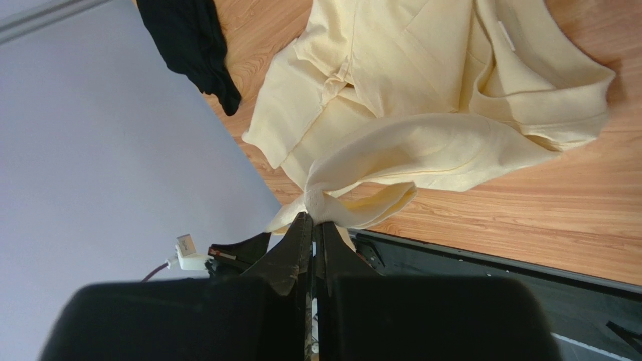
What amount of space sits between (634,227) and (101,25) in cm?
100.8

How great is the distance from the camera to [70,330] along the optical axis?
3.2 cm

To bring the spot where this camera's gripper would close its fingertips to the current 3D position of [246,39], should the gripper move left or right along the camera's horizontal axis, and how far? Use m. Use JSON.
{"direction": "left", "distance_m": 0.114}

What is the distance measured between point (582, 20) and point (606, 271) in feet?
0.895

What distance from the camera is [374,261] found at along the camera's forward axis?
2.362 ft

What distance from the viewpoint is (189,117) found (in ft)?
2.848

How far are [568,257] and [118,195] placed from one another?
87.7 centimetres

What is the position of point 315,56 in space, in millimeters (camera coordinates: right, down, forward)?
(-2, -150, 396)

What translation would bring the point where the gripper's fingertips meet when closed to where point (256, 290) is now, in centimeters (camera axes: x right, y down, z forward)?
(-0.6, -0.5, -11.3)

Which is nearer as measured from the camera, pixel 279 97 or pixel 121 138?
pixel 279 97

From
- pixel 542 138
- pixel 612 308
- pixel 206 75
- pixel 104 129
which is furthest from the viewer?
pixel 104 129

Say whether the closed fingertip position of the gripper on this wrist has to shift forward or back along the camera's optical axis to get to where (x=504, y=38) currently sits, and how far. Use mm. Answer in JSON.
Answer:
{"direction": "forward", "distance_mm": 119}

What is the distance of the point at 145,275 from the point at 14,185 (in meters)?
0.337

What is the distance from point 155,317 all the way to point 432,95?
0.363m

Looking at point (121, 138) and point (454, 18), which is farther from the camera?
point (121, 138)

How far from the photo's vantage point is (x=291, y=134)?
24.32 inches

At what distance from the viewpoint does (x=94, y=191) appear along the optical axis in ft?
2.472

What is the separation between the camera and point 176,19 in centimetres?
58.4

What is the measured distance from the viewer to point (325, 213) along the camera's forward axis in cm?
13.4

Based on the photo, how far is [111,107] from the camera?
770mm

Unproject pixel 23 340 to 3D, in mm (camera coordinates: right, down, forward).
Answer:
(-626, 344, 687)

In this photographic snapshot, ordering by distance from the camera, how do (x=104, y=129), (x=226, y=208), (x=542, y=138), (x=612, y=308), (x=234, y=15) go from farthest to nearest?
1. (x=226, y=208)
2. (x=104, y=129)
3. (x=234, y=15)
4. (x=612, y=308)
5. (x=542, y=138)

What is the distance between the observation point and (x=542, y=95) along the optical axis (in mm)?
260

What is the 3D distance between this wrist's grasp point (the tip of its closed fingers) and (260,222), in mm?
867

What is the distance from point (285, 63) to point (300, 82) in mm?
37

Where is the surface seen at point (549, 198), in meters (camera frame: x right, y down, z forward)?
(0.245, 0.020, 0.337)

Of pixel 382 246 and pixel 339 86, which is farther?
pixel 382 246
